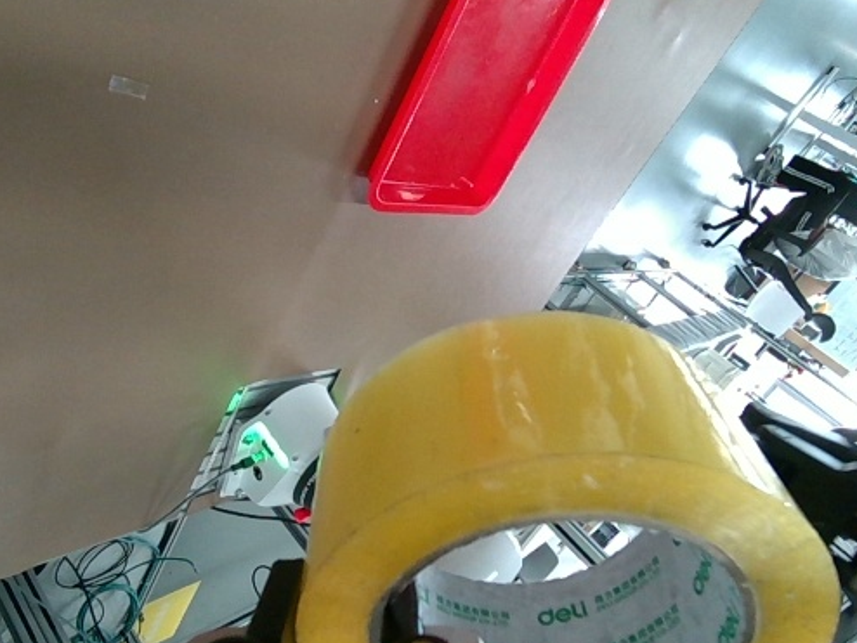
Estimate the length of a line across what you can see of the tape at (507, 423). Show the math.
Physical span ≈ 9.2 cm
Edges: (312, 526), (811, 531)
Span in pixels = √((811 - 312)² + (531 - 526)²) = 499 px
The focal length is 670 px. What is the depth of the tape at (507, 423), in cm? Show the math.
Distance from the camera = focal length · physical span / span in pixels = 670 · 9.2 / 499 = 12.4 cm
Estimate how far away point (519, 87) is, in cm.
87.4
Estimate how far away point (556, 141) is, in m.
1.05
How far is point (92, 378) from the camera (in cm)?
71.0
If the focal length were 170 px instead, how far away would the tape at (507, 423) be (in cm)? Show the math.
Distance from the camera = focal length · physical span / span in pixels = 170 · 9.2 / 499 = 3.1 cm
